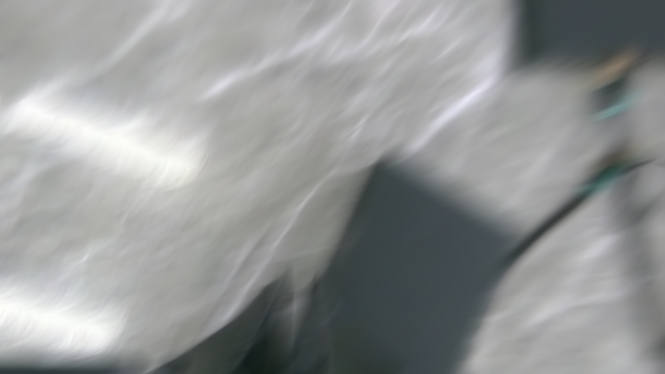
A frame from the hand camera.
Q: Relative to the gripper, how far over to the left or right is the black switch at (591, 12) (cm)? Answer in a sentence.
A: The sideways correction needed to align the end effector with the black switch at (591, 12) is 18.1 cm right.
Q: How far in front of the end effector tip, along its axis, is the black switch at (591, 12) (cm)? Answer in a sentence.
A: Along where the gripper points, the separation between its tips and the black switch at (591, 12) is 20.6 cm.
